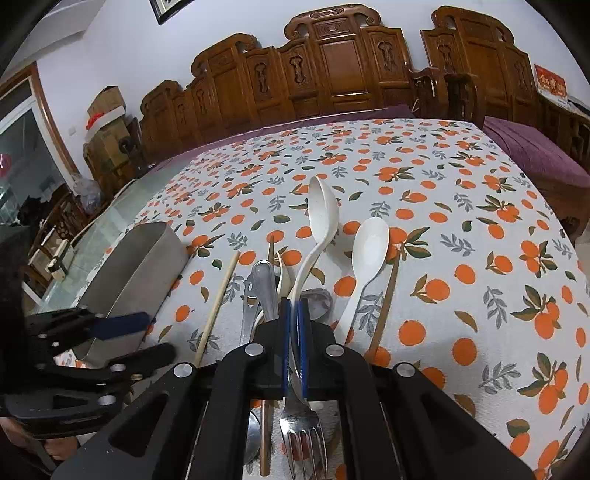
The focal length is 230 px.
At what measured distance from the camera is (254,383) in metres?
0.068

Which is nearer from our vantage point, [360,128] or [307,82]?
[360,128]

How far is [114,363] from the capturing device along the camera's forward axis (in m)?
0.093

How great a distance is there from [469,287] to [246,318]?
0.196 metres

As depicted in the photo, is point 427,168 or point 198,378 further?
point 427,168

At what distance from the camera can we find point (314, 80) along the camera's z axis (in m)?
0.954

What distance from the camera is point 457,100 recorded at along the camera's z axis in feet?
1.633

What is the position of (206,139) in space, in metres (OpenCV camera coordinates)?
(-0.612, -0.771, 1.378)

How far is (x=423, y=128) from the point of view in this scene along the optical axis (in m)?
0.391

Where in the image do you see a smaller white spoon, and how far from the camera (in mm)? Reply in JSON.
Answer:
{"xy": [368, 247], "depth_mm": 193}

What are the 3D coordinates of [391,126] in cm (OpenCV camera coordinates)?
(22.1, -27.6, 42.5)

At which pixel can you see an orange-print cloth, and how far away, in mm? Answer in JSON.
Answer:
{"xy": [461, 207], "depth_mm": 208}

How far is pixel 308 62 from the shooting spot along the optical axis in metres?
0.902

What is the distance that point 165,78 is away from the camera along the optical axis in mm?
1172

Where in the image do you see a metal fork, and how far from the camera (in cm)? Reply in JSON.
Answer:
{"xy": [302, 425], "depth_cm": 11.6}

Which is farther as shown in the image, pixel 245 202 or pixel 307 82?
pixel 307 82

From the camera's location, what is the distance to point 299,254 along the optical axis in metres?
0.229

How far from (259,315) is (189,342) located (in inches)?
2.98

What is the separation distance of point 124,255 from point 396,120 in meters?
0.635

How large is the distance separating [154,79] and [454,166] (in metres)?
2.070

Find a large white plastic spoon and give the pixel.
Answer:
(322, 211)

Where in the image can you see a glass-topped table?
(121,207)

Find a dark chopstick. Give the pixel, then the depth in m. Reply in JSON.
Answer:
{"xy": [385, 299], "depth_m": 0.167}
